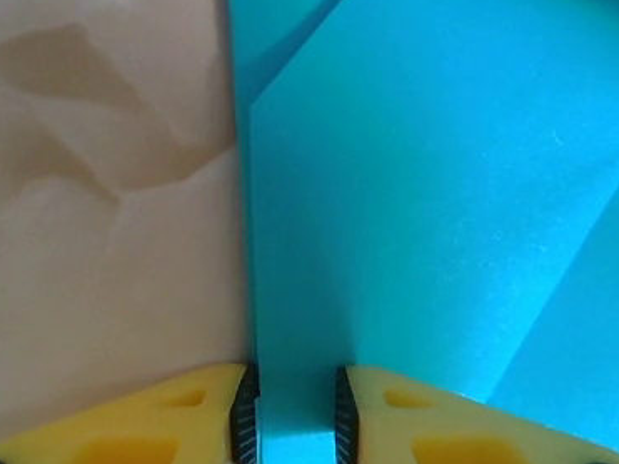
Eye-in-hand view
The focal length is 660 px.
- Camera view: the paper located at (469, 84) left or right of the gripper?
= right
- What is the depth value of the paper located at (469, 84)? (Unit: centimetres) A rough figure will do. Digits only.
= 9
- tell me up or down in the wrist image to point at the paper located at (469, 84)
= up
